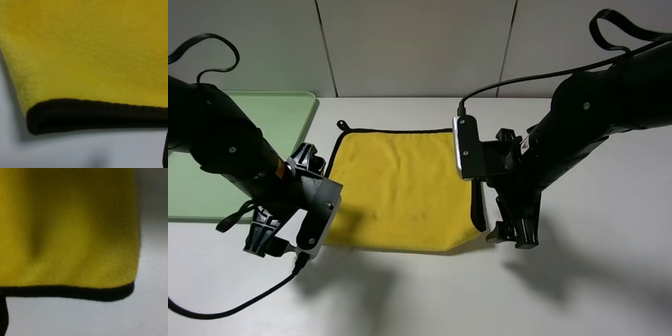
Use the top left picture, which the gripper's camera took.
Operator: How far is the towel located at (106, 115) from my fingertips?
1) 2.5 in
2) 8.8 in
3) 1.3 in
4) 4.7 in
Robot: 3
